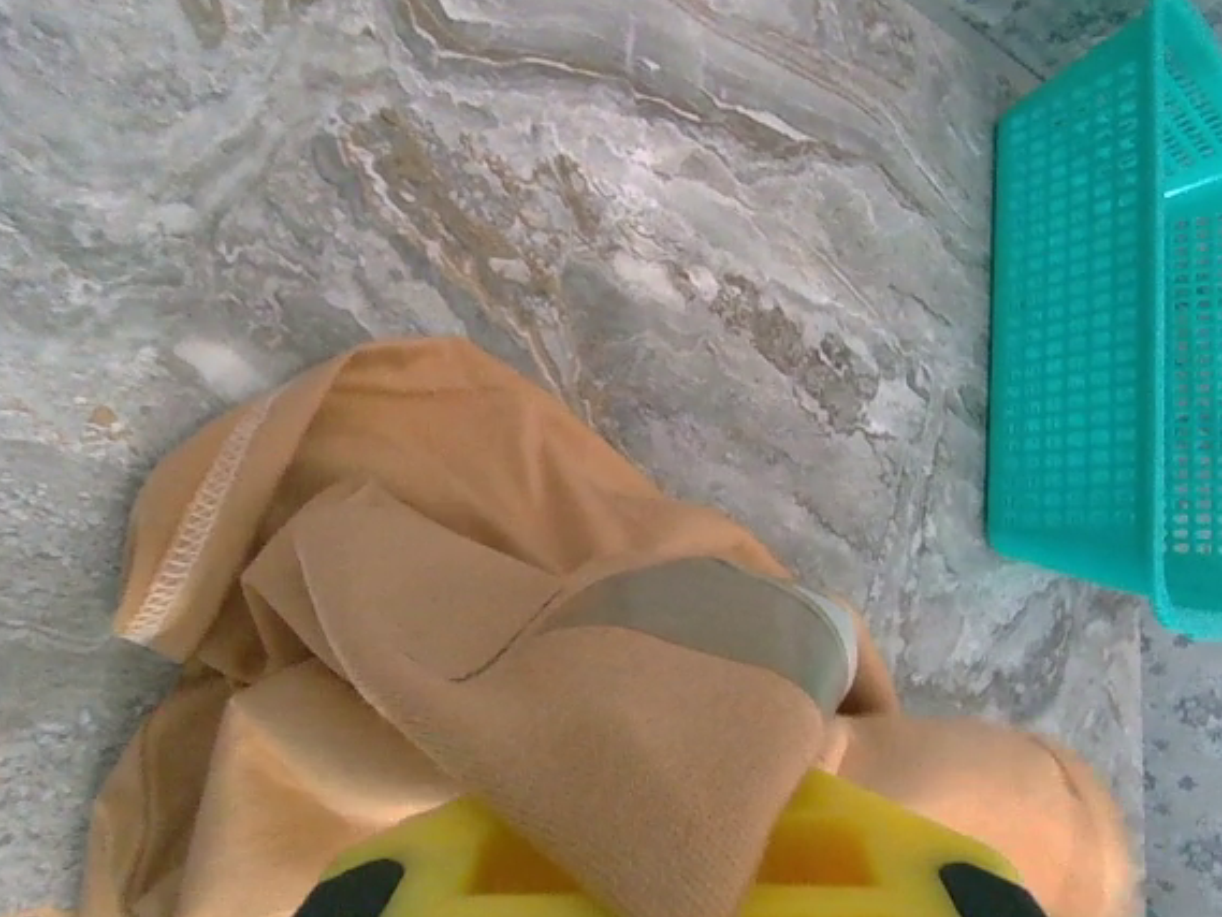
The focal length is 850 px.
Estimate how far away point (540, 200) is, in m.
0.29
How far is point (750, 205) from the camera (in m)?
0.37
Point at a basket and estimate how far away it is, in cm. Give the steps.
Pixel: (1141, 462)
Edge pixels: (1139, 18), (1139, 593)
Apparent size = 593 − 18 = 575 px
Real size ≈ 30.5 cm
Depth = focal length × real size ÷ apparent size = 850 × 30.5 ÷ 575 = 45.1 cm
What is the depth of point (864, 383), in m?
0.42
